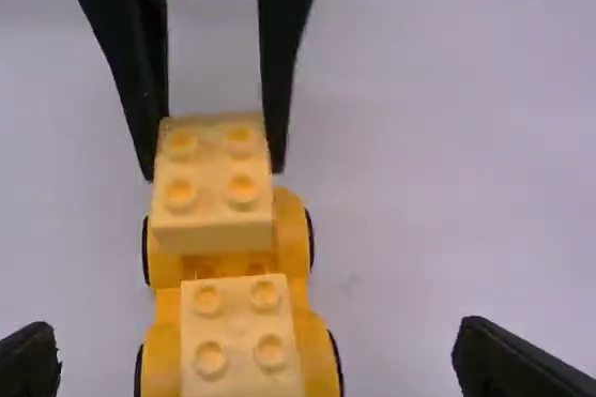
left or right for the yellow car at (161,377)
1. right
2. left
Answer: 2. left
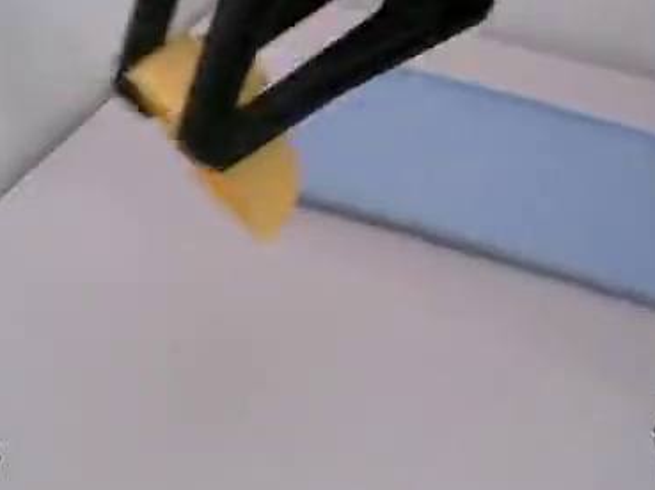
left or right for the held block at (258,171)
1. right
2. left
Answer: 2. left
